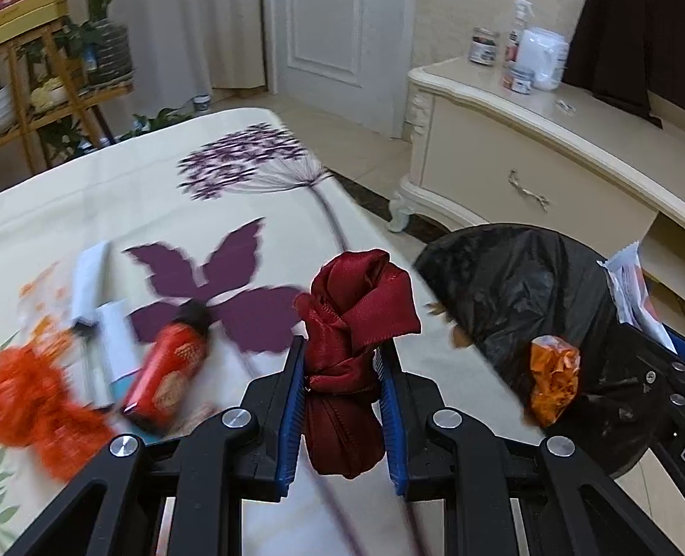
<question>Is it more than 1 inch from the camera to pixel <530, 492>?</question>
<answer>Yes.</answer>
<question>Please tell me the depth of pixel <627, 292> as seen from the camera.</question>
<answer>About 5.4 inches.</answer>
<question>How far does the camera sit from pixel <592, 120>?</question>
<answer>About 26.6 inches.</answer>
